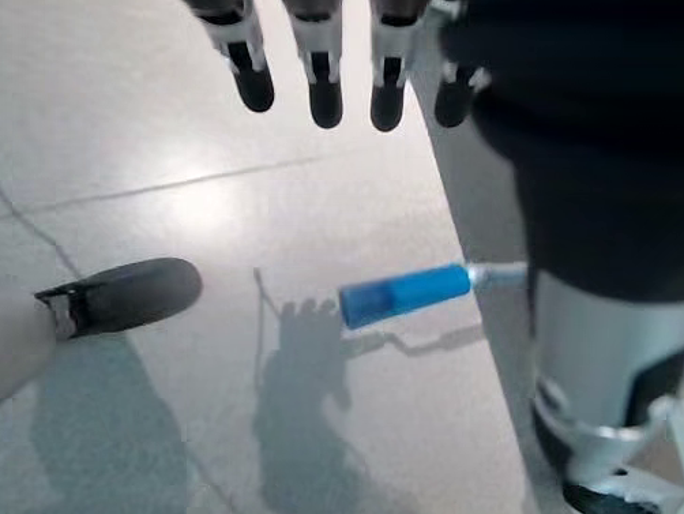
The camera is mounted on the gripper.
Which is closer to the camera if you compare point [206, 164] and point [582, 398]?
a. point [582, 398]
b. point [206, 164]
a.
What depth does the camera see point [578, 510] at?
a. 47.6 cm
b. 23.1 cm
a.
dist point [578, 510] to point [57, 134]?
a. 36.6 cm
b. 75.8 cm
b.
